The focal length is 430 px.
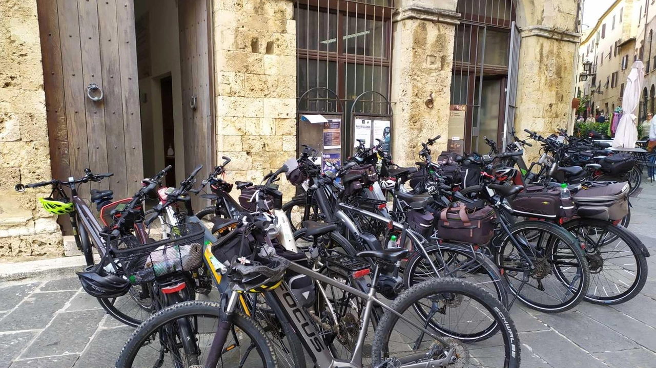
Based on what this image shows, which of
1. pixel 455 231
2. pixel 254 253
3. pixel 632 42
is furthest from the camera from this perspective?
pixel 632 42

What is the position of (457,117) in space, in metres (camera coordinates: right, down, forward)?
(2.19, -1.12, 7.18)

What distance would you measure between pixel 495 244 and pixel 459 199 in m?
0.49

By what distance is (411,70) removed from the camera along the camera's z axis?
20.4 ft

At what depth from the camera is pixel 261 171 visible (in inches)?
207

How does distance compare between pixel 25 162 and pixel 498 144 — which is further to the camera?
pixel 498 144

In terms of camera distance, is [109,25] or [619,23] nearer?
[109,25]

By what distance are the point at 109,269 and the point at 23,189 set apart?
7.83 feet

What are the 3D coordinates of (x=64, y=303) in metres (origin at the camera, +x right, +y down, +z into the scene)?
(-2.18, 0.99, 3.51)

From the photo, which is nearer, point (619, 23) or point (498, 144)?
point (498, 144)

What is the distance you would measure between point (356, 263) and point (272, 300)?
1.83 ft

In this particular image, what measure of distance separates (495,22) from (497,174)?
4992 mm

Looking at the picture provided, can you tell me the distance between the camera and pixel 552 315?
3371mm

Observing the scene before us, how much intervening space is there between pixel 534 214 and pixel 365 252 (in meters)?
1.88

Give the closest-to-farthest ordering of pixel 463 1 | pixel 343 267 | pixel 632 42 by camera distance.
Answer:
pixel 343 267 < pixel 463 1 < pixel 632 42

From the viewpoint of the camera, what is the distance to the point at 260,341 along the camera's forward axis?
1938 millimetres

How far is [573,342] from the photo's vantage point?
2.98 metres

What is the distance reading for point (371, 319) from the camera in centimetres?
231

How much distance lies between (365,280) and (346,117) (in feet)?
13.8

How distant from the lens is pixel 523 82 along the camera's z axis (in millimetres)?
7871

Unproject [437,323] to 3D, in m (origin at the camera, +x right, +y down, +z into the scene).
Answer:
(0.71, 0.91, 2.77)

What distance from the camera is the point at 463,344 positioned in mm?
2396

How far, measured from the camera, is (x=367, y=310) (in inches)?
84.6
